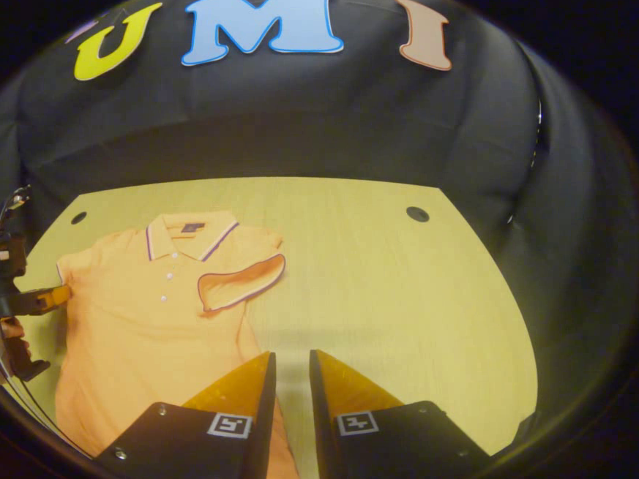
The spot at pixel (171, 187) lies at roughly 20.7 inches from the camera.
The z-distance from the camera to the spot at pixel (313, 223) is 17.4 inches.
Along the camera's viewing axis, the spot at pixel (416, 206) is 20.7 inches out.
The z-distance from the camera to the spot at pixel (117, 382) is 5.9 inches.
